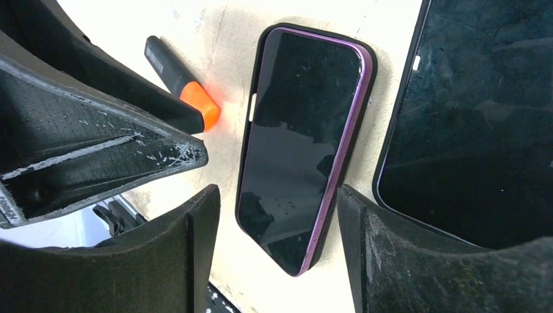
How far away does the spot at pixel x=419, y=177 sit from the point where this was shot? 5.1 in
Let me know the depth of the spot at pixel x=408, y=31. 5.1 in
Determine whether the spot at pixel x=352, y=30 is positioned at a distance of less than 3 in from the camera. no
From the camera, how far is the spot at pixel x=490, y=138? 4.4 in
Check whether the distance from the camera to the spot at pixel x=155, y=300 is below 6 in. yes
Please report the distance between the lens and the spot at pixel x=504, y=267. 1.7 in
